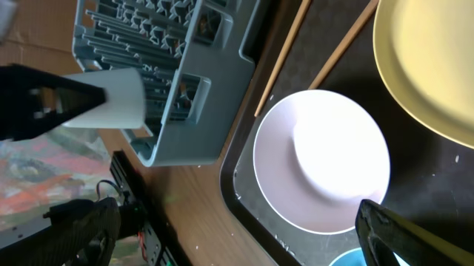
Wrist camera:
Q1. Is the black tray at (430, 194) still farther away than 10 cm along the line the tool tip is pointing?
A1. no

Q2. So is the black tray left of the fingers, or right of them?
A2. In the photo, the black tray is found to the right of the gripper.

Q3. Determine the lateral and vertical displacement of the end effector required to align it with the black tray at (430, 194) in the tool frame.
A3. To center the black tray at (430, 194) on the tool axis, the gripper moves 14.8 cm to the right and 4.7 cm down.

